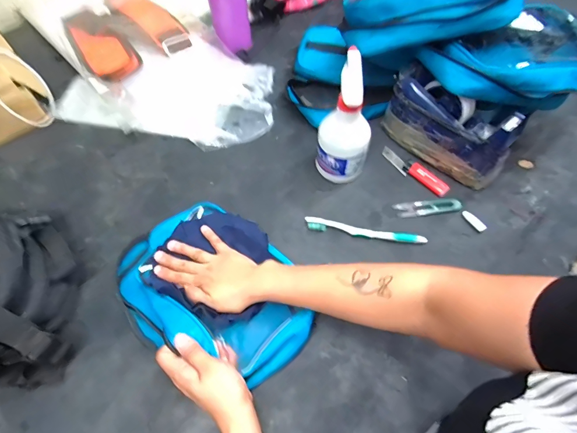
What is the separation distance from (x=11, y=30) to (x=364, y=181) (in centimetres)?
93.6

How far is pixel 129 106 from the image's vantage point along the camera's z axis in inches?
23.42

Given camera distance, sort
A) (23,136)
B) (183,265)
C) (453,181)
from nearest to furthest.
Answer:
(183,265)
(453,181)
(23,136)

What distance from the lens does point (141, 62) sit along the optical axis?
0.608 meters

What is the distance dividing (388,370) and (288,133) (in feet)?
1.360

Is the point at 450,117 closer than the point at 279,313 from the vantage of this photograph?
No

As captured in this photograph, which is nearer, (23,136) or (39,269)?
(39,269)

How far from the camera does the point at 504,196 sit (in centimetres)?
53.0

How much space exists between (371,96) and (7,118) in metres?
0.660

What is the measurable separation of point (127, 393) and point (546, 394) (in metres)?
0.427

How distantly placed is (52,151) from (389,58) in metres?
0.634

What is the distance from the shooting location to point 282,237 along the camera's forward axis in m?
0.503

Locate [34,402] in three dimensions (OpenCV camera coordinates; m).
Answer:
(-0.312, 0.228, 0.400)

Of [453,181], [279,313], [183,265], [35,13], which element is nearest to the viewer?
[279,313]

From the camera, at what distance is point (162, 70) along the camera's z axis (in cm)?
61.2

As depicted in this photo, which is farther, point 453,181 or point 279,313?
point 453,181

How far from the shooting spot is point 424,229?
0.502m

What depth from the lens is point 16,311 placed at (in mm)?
381

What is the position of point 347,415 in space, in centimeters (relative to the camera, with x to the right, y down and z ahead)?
(6.9, 23.5, 38.6)

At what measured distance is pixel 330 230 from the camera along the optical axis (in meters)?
0.503

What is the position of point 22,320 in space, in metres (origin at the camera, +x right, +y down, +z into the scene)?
(-0.304, 0.118, 0.374)

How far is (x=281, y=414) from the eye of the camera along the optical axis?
1.271 ft

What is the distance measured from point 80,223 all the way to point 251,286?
12.60 inches
